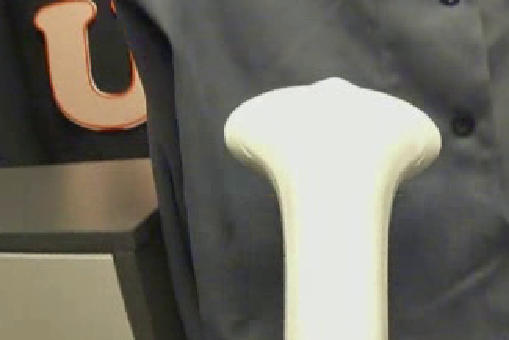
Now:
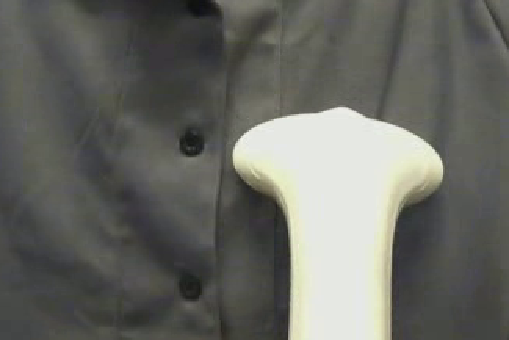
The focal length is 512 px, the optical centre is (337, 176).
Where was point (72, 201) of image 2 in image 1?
[338, 56]
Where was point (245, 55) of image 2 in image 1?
out of view
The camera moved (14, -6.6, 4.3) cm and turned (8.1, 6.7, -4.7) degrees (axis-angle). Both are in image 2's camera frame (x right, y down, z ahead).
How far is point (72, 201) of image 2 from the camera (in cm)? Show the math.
In image 1: (338, 56)
Lens distortion: too large to triangulate
Estimated depth: about 30.7 cm
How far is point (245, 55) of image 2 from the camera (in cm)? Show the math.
In image 1: out of view, so can't triangulate
Estimated depth: about 31.9 cm
